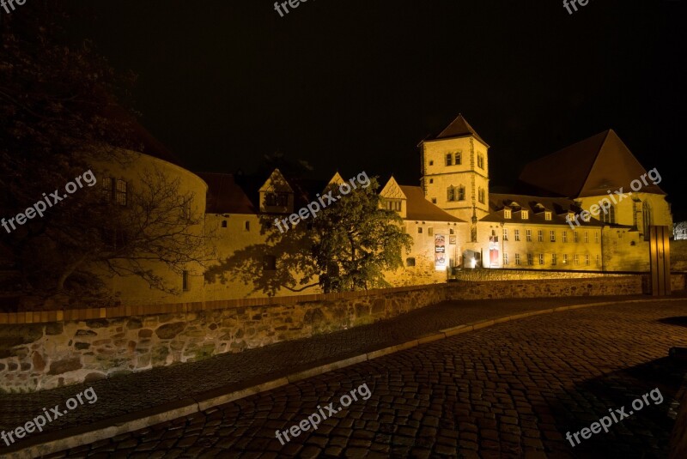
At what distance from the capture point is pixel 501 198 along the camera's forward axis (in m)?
46.7

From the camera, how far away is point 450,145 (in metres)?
43.4

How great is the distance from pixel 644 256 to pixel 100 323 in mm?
58491

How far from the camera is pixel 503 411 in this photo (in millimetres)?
4531

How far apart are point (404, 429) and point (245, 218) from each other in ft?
85.6

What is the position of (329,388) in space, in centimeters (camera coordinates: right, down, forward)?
(-21, 239, 552)

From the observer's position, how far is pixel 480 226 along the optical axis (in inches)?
1630

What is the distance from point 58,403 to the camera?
201 inches

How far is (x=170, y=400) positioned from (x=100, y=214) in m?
7.87

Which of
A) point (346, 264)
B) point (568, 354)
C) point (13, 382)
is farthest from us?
point (346, 264)

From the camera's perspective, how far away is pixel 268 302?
8102 mm

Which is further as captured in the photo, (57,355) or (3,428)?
(57,355)

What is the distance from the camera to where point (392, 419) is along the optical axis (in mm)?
4355

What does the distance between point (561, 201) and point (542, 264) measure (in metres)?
11.5

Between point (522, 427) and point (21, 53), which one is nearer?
point (522, 427)

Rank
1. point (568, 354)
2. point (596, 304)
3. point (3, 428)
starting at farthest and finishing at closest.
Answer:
point (596, 304) > point (568, 354) > point (3, 428)

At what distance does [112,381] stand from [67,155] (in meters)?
6.10

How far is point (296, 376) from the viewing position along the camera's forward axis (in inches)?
236

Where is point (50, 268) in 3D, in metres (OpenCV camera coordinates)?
(-8.52, 1.12, 10.64)

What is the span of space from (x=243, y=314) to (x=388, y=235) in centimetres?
1645

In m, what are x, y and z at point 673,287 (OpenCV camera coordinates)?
(18.53, 3.28, 20.56)

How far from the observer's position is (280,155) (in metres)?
42.5

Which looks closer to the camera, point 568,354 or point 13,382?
point 13,382
